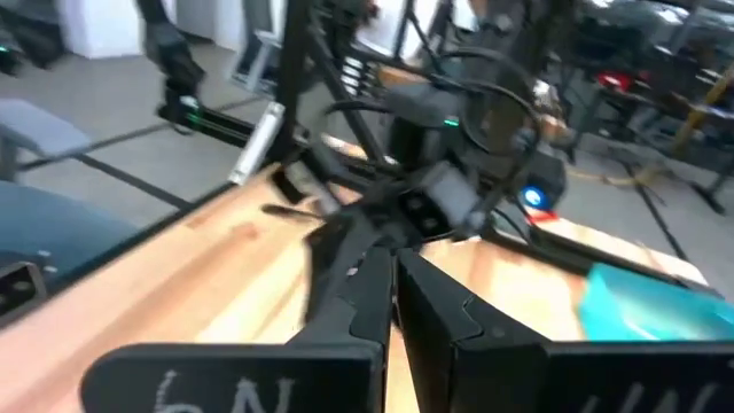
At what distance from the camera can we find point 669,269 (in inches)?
25.00

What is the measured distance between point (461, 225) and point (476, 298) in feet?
0.621

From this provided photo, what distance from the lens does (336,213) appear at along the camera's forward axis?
0.867ft

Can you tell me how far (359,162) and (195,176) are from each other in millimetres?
1748

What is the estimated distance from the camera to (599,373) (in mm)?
34

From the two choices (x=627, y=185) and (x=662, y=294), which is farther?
(x=627, y=185)

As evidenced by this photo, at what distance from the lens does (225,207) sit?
532mm

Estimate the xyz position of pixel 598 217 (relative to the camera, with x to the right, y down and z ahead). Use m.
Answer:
(1.750, 0.111, 2.777)

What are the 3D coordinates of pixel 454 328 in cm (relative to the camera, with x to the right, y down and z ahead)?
(1.5, 2.1, 6.2)

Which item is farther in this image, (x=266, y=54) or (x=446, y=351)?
(x=266, y=54)

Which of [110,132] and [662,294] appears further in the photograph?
[110,132]

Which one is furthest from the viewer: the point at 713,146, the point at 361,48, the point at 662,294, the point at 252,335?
the point at 713,146

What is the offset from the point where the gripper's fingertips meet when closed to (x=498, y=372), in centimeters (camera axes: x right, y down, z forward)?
(0.5, 0.1, -6.6)

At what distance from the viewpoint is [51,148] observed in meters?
0.714

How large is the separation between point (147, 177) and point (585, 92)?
3816 mm

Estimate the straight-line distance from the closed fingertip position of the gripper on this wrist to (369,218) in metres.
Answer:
0.157

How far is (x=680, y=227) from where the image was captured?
9.586ft

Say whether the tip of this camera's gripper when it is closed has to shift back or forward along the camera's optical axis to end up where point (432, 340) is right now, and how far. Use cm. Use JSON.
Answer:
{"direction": "back", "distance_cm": 4.1}

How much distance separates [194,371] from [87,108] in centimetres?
327.3

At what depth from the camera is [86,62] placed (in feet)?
11.089

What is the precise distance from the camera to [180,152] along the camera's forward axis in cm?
236.9

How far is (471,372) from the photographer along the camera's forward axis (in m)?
0.051

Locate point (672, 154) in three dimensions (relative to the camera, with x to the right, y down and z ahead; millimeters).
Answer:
(3126, -490, 3742)

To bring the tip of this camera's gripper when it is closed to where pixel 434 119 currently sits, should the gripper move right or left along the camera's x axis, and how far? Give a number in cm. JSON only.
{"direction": "right", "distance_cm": 4.4}

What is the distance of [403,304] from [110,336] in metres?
0.347

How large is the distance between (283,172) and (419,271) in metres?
0.216

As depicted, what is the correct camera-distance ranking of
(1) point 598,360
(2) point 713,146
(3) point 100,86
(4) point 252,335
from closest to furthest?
(1) point 598,360 → (4) point 252,335 → (3) point 100,86 → (2) point 713,146
